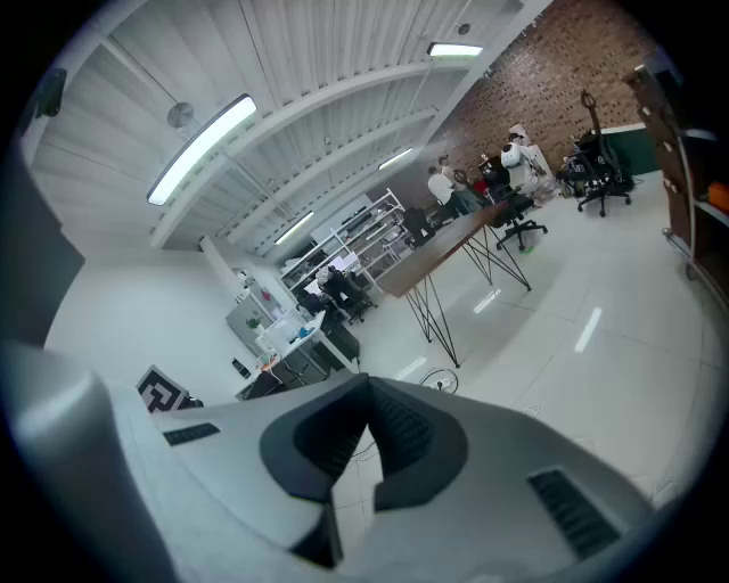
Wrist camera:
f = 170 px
How far is the surface at column 416, row 145 from me, looking through this camera? Roughly is fine. Write numbers in words.
Three hundred eighty-seven centimetres.
How far is the surface at column 222, row 272 from me, looking through this camera? Roughly is fine. Write numbers in words.
Two hundred nine centimetres.
How far is the surface at column 505, row 374 from me, looking through this camera? Roughly is fine. Write numbers in words.
Seventy-four centimetres.
How far is the surface at column 426, row 376 from me, looking through this camera? Roughly is fine. Write numbers in words.
One hundred eleven centimetres.
How far is the surface at column 325, row 187 from me, looking through this camera? Roughly is fine. Write numbers in words.
Three hundred sixty-seven centimetres.
